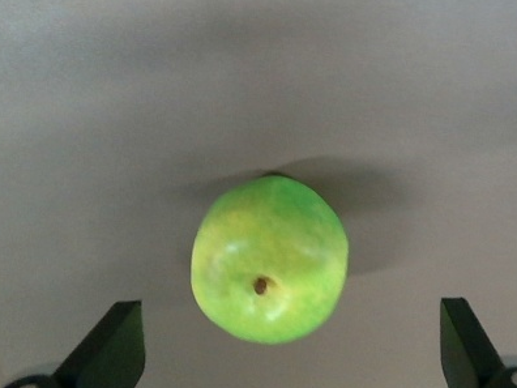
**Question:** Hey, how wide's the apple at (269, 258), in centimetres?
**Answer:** About 7.5 cm.

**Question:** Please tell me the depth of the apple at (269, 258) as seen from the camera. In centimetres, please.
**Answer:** Maybe 23.3 cm.

